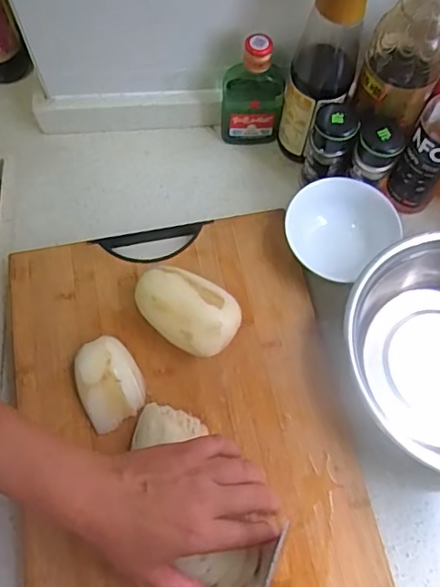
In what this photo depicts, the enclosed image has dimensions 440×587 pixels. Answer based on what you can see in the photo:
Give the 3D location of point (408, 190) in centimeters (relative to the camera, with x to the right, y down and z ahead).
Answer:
(19.3, -10.6, 53.5)

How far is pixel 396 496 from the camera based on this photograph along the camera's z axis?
46.6 cm

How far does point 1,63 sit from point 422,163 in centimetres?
47.3

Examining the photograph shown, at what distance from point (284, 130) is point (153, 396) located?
1.008ft

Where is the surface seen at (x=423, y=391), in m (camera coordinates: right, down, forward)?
(0.193, 0.092, 0.506)

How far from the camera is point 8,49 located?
0.59 metres

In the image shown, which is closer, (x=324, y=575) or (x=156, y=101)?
(x=324, y=575)

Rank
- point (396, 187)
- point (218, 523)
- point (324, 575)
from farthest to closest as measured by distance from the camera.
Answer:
1. point (396, 187)
2. point (324, 575)
3. point (218, 523)

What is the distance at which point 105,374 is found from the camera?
46.7 cm

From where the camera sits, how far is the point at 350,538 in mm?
438

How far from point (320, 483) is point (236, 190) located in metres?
0.30

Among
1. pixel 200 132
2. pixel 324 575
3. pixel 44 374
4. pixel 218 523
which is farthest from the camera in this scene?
pixel 200 132

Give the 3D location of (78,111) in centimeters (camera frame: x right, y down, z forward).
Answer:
(-15.5, -20.0, 57.9)

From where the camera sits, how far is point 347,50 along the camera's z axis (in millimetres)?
480

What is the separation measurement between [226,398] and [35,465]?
171 millimetres

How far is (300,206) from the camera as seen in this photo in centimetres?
52.7

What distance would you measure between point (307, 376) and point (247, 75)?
30.4cm

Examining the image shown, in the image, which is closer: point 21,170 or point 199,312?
point 199,312

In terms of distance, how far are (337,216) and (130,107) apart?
256 mm

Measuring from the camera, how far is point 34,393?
47.4 cm

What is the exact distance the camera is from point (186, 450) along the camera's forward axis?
0.41m

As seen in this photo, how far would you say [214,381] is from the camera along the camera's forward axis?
1.583 feet
